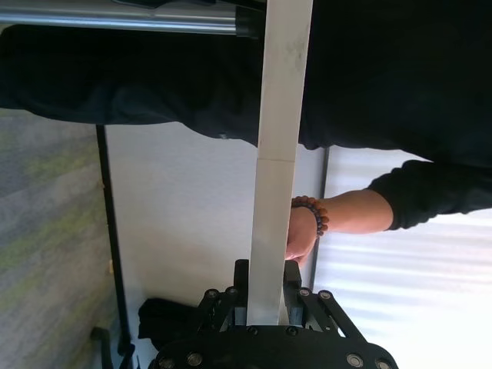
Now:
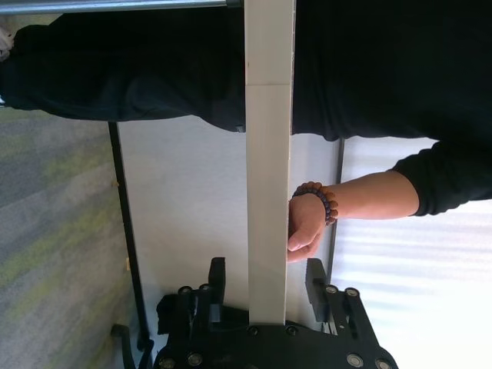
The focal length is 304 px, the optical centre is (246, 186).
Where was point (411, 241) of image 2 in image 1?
[392, 250]
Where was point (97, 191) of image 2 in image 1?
[81, 192]
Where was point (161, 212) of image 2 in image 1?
[146, 215]
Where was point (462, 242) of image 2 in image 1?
[441, 252]
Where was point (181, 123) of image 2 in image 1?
[168, 127]
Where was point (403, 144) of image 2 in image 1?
[385, 154]
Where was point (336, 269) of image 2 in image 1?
[319, 276]
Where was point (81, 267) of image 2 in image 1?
[62, 268]
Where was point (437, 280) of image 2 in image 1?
[417, 290]
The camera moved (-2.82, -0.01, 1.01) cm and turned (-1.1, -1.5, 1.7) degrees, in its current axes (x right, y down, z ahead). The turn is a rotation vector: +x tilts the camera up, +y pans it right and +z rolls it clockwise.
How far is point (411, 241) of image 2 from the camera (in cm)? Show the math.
Match in image 1: (392, 250)
Lens distortion: small
With the camera's turn undone = (392, 250) rotated by (1.1, 1.5, -1.7) degrees = (403, 240)
Disparity in x = 403 - 411 = -8 px, too small to triangulate
Estimated depth ≈ 127.8 cm
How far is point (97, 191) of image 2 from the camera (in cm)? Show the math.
Match in image 1: (81, 192)
Lens distortion: small
With the camera's turn undone = (81, 192) rotated by (1.1, 1.5, -1.7) degrees = (91, 191)
Disparity in x = 91 - 97 = -6 px, too small to triangulate
Estimated depth ≈ 127.1 cm
